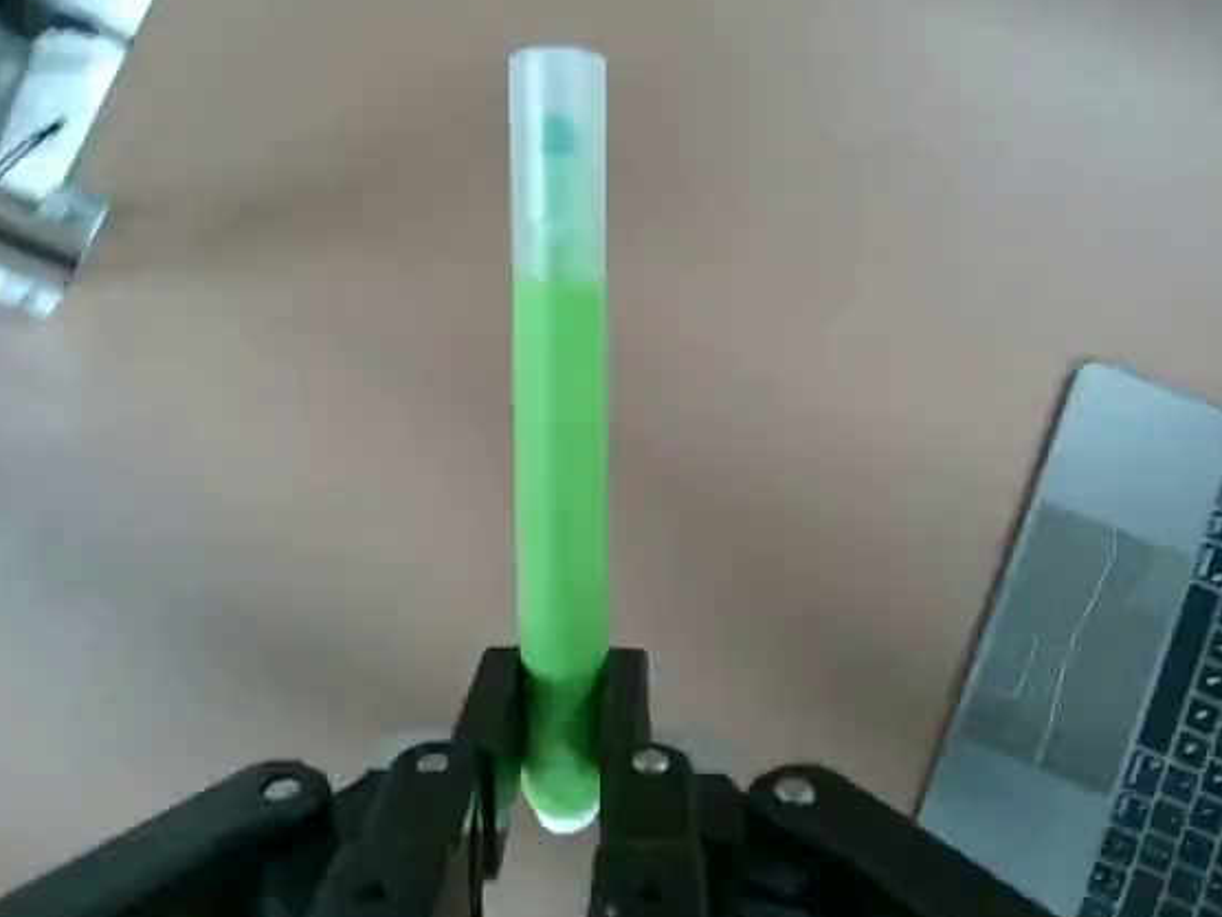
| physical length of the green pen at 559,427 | 12.9 centimetres. |
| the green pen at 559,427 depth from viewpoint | 13.4 centimetres. |
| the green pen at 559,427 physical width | 1.5 centimetres. |
